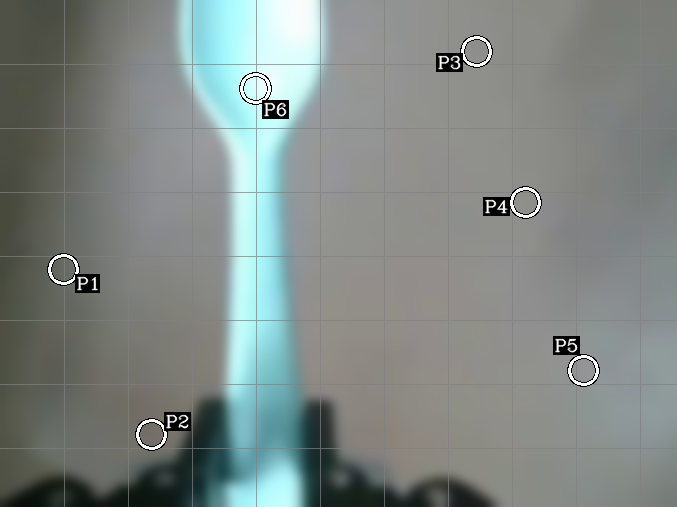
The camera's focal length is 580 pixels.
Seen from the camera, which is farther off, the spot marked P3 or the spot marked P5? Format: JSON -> {"result": "spot marked P5"}
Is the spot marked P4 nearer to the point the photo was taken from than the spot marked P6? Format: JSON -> {"result": false}
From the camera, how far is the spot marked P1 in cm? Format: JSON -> {"result_cm": 41.6}
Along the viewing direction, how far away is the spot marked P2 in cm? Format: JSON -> {"result_cm": 45.8}
